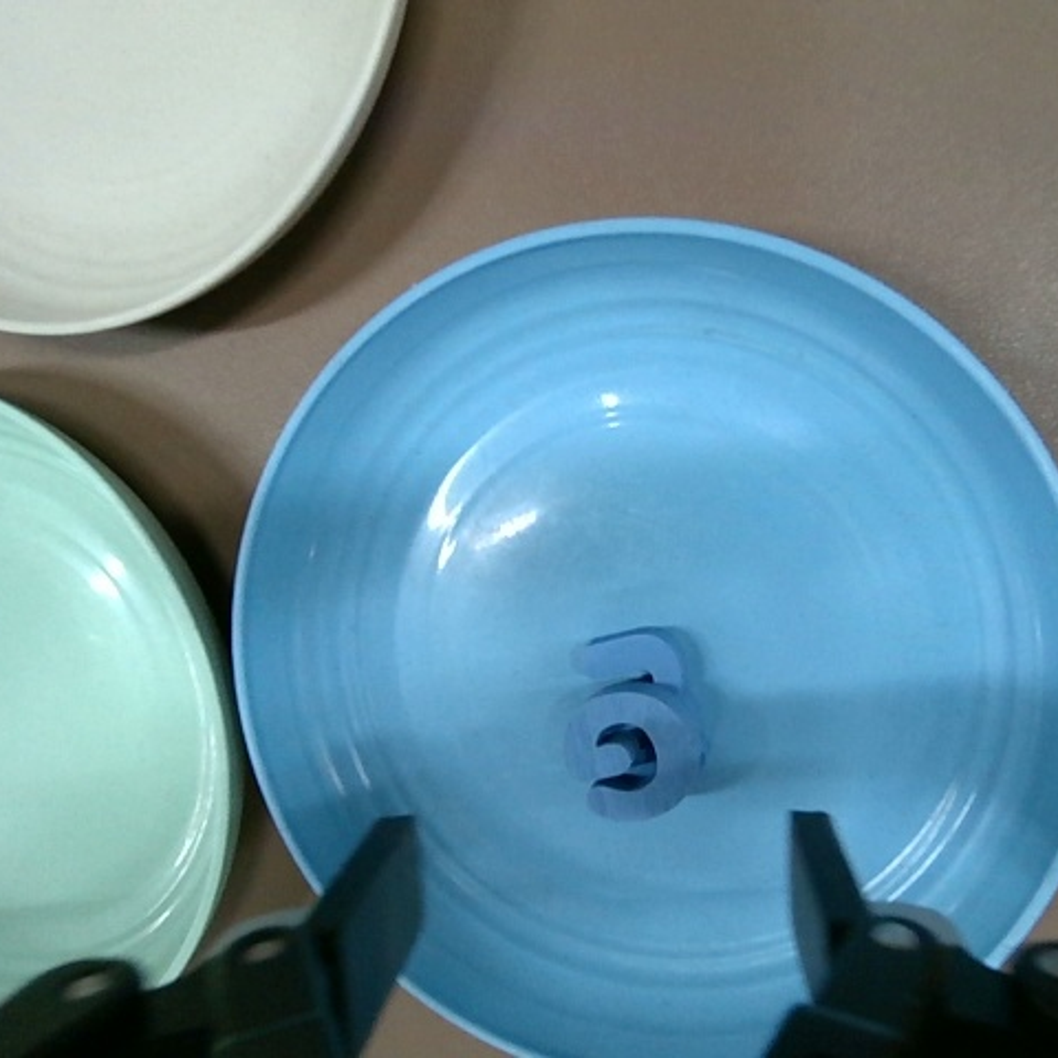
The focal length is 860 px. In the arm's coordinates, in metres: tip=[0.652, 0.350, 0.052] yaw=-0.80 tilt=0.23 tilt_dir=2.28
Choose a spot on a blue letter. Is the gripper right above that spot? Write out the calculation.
Blue letter: at (635, 748)
Going straight down, the gripper lands at: (644, 775)
Offset right in the image ≈ -0.002 m
Offset up in the image ≈ 0.006 m
Image right, in the arm's axes = (cos(yaw), sin(yaw)) = (cos(-0.80), sin(-0.80)) = (0.697, -0.717)
Image up, in the arm's axes = (-sin(yaw), cos(yaw)) = (0.717, 0.697)
Move = offset right · image right + offset up · image up = -0.002 · (0.697, -0.717) + 0.006 · (0.717, 0.697) = (0.003, 0.006) m
Goal = tip + move = (0.652, 0.350) + (0.003, 0.006) = (0.655, 0.356) m
Distance to move = √(0.003² + 0.006²) = 0.007 m
Lined up (within 0.02 m)? 0.007 < 0.02, so yes
